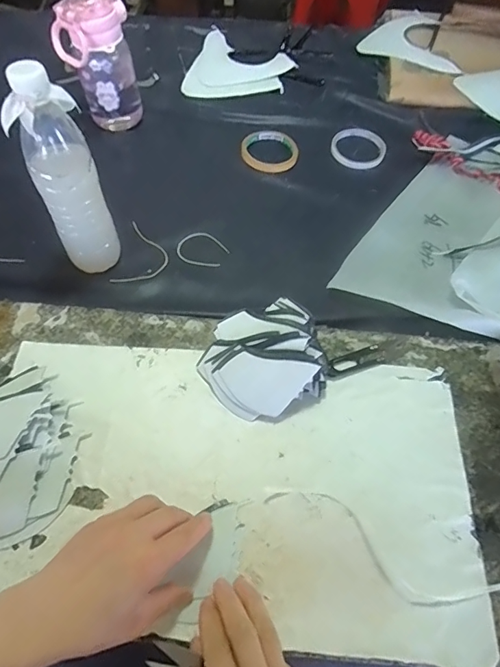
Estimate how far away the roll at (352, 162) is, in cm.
70.6
